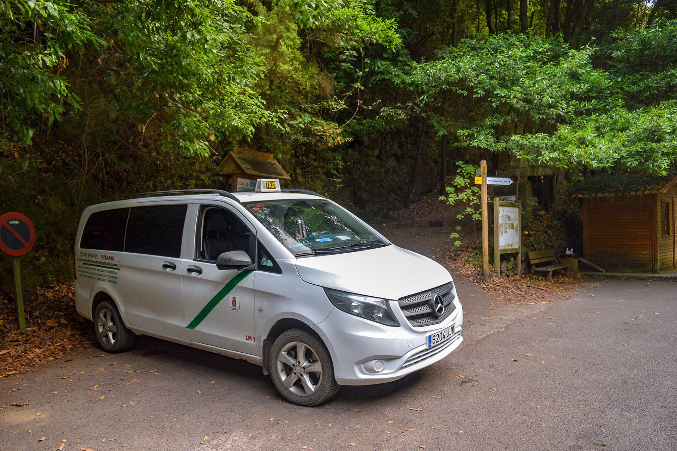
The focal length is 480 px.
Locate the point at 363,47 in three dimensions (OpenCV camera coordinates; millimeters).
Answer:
(753, -5467, 14812)

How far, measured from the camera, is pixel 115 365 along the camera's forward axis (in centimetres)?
600

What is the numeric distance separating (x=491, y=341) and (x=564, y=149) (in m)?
5.99

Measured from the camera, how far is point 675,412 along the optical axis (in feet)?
13.4

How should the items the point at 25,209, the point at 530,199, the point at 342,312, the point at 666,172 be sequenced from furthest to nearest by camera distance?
the point at 530,199 > the point at 666,172 > the point at 25,209 > the point at 342,312

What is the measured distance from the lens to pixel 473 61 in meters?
12.3

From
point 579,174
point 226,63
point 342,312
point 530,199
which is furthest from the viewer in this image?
point 579,174

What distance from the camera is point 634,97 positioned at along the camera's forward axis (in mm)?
13102

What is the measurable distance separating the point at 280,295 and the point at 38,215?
6727mm

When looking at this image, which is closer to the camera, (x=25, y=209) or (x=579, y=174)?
(x=25, y=209)

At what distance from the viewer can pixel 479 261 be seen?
1191cm

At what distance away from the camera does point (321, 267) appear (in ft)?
14.4

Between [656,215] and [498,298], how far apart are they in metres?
6.86

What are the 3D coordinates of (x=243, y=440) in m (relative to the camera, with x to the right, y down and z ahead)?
(-0.76, 1.72, 3.87)

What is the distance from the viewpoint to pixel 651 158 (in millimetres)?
10469

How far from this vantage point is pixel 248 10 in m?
10.6

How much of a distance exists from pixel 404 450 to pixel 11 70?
5307mm

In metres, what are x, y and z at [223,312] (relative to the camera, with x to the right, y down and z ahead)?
(-1.18, 0.89, 4.94)

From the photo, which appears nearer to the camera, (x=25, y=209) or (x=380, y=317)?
(x=380, y=317)

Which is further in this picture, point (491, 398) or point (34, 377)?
point (34, 377)

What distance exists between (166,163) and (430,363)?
24.4ft

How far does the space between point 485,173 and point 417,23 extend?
8.91 metres

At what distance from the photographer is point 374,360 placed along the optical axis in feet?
13.6
